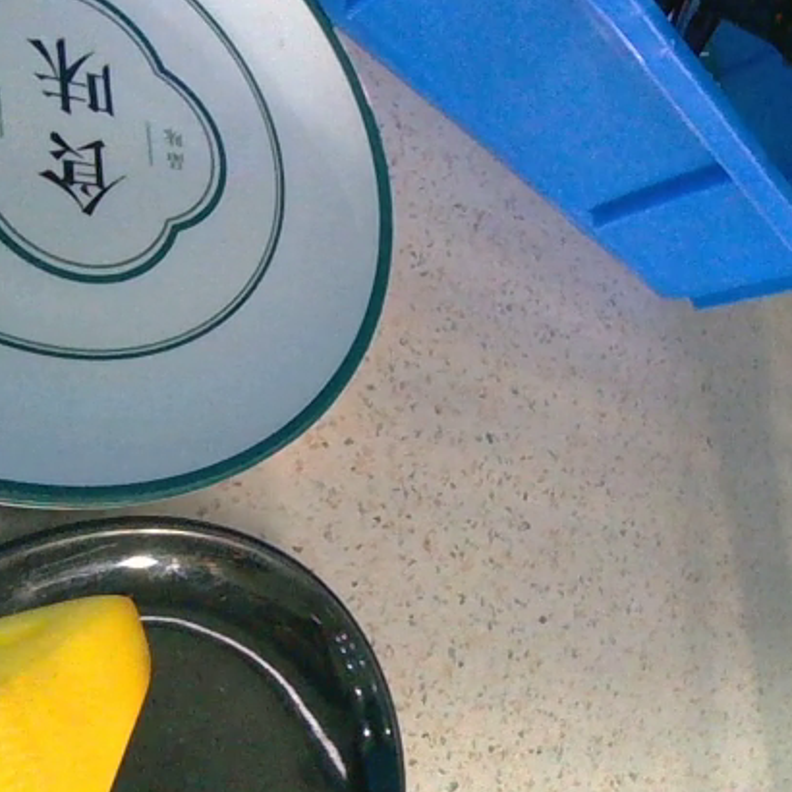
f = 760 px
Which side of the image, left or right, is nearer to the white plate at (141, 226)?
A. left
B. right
A. left
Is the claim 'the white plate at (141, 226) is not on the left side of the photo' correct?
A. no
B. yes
A. no
